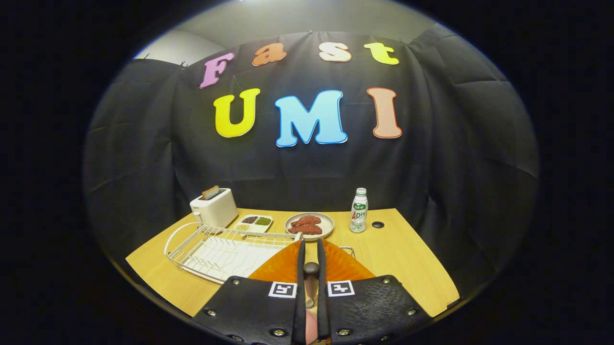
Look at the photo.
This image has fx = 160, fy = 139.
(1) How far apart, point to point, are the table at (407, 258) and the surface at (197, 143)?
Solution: Estimated: 124.7 cm.
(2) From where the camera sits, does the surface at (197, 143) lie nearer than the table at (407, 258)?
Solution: no
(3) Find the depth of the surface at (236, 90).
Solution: 70.0 cm.
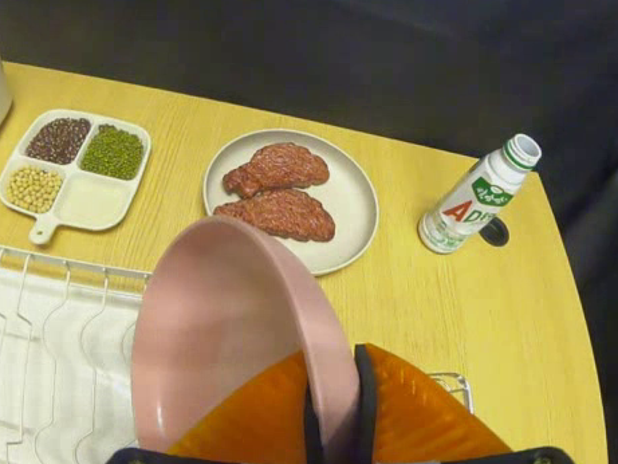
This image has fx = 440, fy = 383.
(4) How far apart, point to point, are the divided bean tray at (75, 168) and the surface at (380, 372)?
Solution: Estimated: 45.3 cm.
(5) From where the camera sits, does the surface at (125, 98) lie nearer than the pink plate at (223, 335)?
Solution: no
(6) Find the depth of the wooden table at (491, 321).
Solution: 49.0 cm.
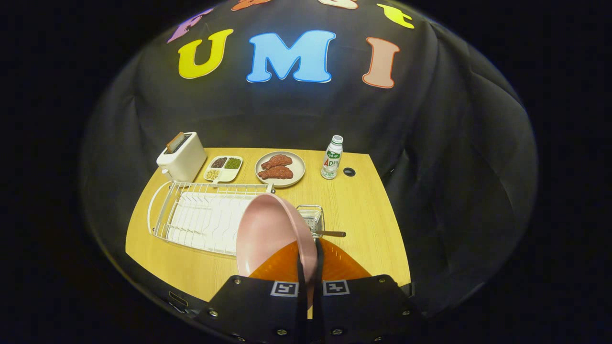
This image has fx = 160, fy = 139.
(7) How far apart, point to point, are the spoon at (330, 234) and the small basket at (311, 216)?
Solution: Estimated: 14.8 cm.
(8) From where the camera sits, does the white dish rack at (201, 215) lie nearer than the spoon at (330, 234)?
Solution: no
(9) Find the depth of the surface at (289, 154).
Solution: 68.9 cm.
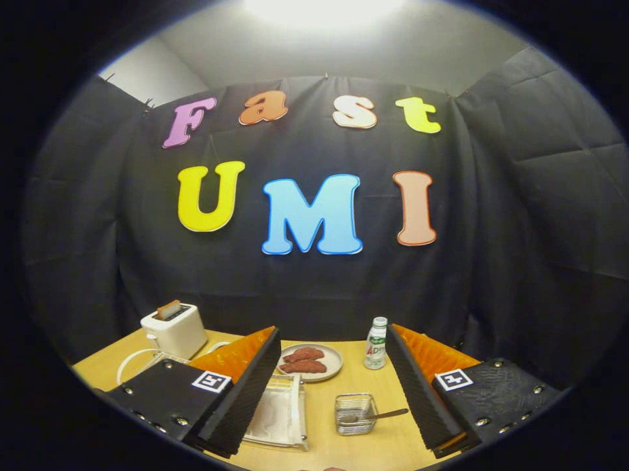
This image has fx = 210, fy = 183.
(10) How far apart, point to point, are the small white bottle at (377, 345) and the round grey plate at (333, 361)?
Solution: Estimated: 16.6 cm.
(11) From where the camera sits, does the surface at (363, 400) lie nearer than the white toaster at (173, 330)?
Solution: yes
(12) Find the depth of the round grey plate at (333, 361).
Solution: 53.8 cm.
